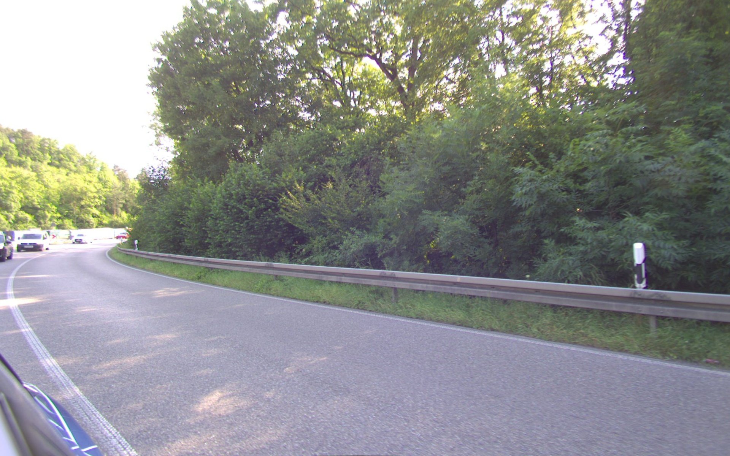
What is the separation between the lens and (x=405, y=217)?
9.58 meters

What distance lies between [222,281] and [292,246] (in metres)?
3.62

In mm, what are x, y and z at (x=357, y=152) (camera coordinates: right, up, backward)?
(-79, 3444, -18252)

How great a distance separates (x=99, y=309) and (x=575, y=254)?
903 centimetres

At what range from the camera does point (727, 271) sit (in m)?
5.11

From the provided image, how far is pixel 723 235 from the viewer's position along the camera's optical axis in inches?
226

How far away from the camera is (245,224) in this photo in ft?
48.0

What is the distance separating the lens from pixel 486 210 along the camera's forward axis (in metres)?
8.63

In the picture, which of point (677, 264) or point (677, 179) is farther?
point (677, 179)

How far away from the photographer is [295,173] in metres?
15.9

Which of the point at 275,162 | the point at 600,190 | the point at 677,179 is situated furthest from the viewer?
the point at 275,162

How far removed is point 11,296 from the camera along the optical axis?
31.1 ft

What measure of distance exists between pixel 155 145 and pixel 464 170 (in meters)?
40.4

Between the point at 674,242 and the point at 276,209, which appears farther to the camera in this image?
the point at 276,209

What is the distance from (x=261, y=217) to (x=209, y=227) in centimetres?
272

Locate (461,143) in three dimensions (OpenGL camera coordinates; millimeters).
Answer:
(2887, 2305, -10772)

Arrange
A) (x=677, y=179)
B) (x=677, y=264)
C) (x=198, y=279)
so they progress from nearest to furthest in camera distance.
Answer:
(x=677, y=264)
(x=677, y=179)
(x=198, y=279)

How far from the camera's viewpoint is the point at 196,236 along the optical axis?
17.4 metres

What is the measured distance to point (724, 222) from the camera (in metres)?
5.53

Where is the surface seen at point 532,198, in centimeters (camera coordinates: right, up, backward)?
(315, 50, -689)

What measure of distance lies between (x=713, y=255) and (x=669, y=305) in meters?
1.41

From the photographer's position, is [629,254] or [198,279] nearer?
[629,254]

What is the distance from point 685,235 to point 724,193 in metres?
0.95
